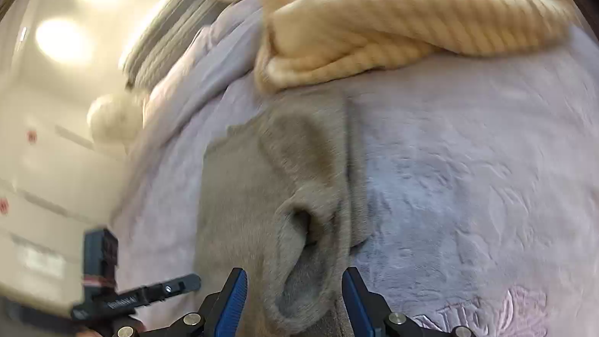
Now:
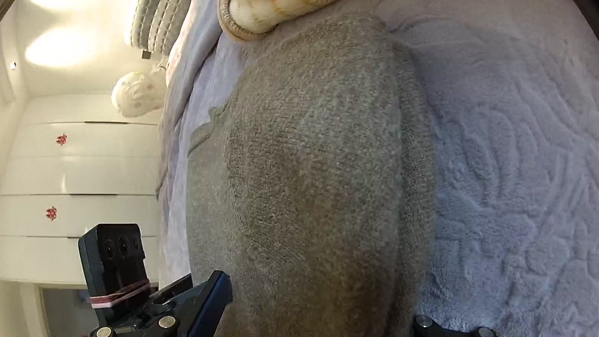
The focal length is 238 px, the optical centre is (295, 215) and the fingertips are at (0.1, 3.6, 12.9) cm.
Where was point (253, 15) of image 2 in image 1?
[284, 78]
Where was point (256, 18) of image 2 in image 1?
[285, 80]
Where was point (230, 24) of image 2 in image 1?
[264, 78]
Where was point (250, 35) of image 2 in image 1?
[273, 88]
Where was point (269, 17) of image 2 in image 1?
[293, 82]
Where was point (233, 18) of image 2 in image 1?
[268, 75]
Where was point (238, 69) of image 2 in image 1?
[254, 108]
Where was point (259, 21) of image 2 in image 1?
[286, 82]
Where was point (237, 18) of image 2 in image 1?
[271, 76]
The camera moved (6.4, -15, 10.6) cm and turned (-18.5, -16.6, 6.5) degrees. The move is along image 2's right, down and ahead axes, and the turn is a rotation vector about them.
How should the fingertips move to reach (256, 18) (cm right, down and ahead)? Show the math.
In image 1: (285, 80)
Lens distortion: too large to triangulate
Depth ≈ 14.9 cm
Right of the camera ≈ -3.3 cm
Down from the camera ≈ -16.7 cm
Offset = (right, down, depth) - fingertips = (-3.3, -16.7, 14.9) - (0.1, 3.6, 12.9) = (-3.4, -20.3, 2.0) cm
Between the fingers? no
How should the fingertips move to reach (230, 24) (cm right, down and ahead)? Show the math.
In image 1: (264, 78)
Lens distortion: too large to triangulate
Depth ≈ 16.6 cm
Right of the camera ≈ -6.2 cm
Down from the camera ≈ -18.2 cm
Offset = (right, down, depth) - fingertips = (-6.2, -18.2, 16.6) - (0.1, 3.6, 12.9) = (-6.3, -21.8, 3.7) cm
Between the fingers? no
